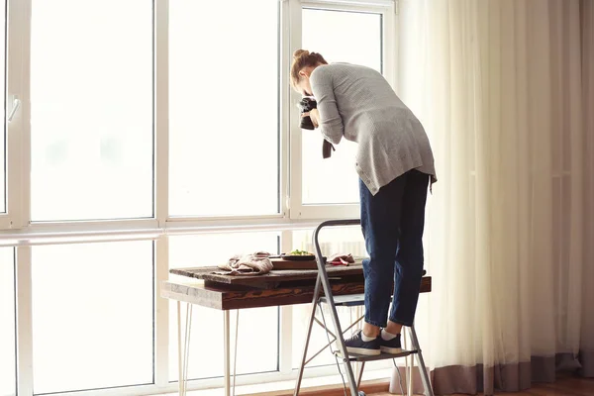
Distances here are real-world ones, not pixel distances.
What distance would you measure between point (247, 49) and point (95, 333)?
63.2 inches

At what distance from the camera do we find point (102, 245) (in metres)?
3.75

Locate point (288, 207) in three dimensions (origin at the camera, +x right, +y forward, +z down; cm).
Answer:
(-4, 412, 5)

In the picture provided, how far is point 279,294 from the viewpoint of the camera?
290cm

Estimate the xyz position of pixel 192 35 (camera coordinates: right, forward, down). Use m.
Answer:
(-0.52, 3.93, -0.81)

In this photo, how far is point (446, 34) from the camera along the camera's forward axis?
4016 millimetres

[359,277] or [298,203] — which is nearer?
[359,277]

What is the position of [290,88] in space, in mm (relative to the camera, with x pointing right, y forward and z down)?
(-34, 4117, -571)

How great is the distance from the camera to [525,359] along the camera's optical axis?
4.17 metres

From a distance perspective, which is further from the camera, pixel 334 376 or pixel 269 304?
pixel 334 376

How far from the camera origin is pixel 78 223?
3.64 metres

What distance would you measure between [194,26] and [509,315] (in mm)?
2211

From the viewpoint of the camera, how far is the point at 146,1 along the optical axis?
3.80 metres

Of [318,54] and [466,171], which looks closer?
[318,54]

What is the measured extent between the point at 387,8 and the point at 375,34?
15 cm

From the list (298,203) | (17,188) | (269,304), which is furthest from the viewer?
(298,203)

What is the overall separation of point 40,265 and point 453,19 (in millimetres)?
2357

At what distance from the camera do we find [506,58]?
13.7ft

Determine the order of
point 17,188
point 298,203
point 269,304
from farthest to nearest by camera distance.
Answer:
point 298,203 > point 17,188 > point 269,304

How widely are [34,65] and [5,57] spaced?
5.3 inches

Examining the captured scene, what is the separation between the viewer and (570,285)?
4379mm

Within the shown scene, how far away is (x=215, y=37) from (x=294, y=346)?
1666mm

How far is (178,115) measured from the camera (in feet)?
12.8
